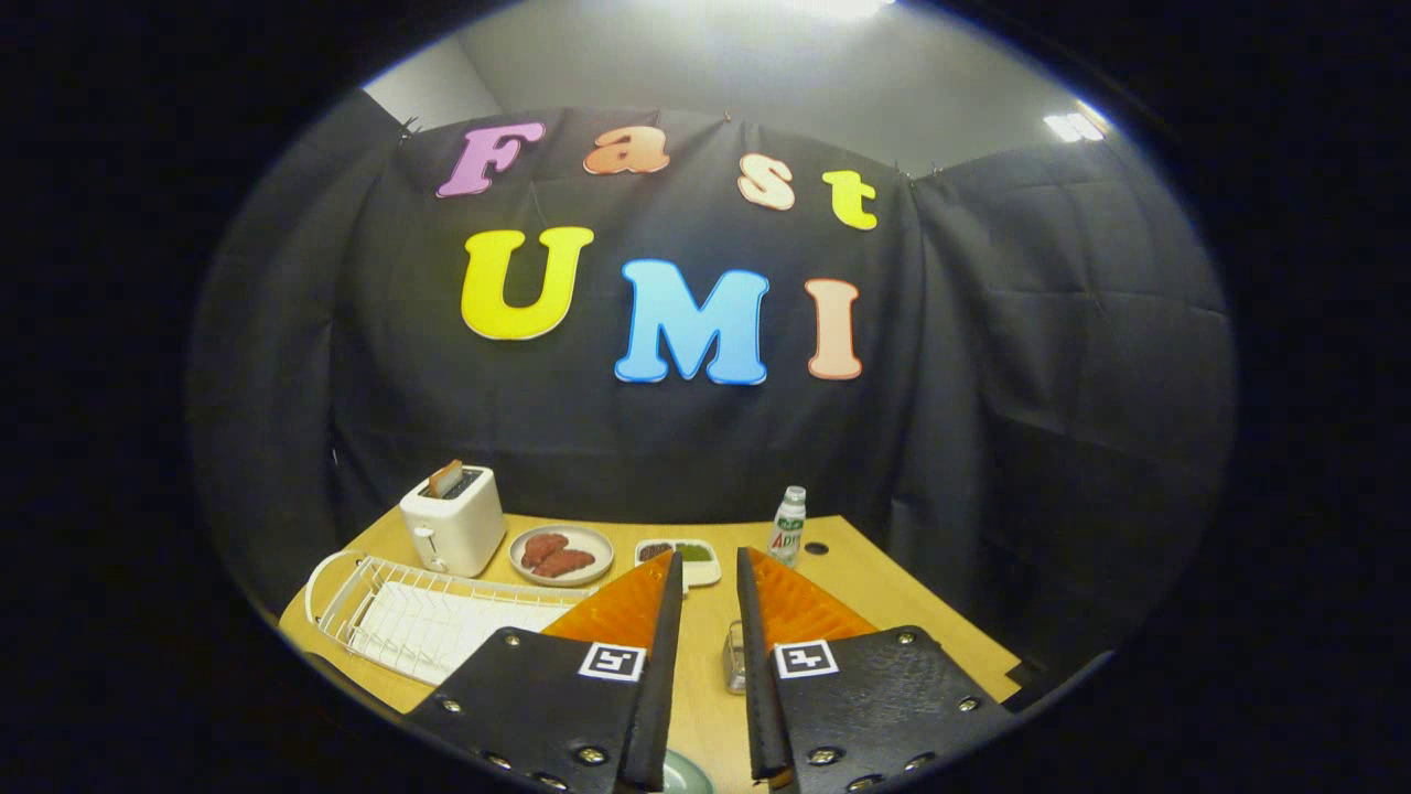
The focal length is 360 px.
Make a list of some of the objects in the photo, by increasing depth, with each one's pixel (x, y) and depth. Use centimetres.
- white toaster: [459, 533], 42.1 cm
- bread slice: [445, 479], 48.3 cm
- reddish-brown food piece: [563, 560], 55.0 cm
- reddish-brown food piece: [538, 548], 56.7 cm
- round white plate: [696, 573], 57.1 cm
- white bottle: [784, 545], 58.3 cm
- round white plate: [581, 537], 64.5 cm
- yellow letter U: [484, 309], 65.0 cm
- blue letter M: [664, 306], 75.4 cm

